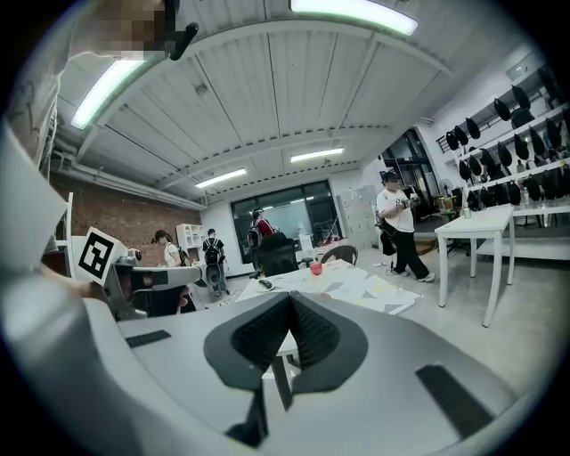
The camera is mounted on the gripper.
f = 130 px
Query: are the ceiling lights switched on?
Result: yes, they're on
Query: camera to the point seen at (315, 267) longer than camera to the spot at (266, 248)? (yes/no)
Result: no
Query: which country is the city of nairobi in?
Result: nairobi is in kenya.
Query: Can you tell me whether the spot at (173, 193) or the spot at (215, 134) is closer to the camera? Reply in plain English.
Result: Between the spot at (215, 134) and the spot at (173, 193), the nearer to the camera turns out to be the spot at (215, 134).
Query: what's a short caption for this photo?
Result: gripper view of a busy workshop room
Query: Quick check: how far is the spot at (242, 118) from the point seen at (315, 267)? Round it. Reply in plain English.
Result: In the real scene, the spot at (242, 118) and the point seen at (315, 267) are separated by 228 cm, point to point.
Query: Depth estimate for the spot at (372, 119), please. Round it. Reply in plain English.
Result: Seen from the camera, the spot at (372, 119) lies at a depth of 211 cm.
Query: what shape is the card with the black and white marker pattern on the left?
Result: roughly square
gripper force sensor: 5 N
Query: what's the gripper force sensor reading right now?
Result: the gripper force sensor reads 5 N.
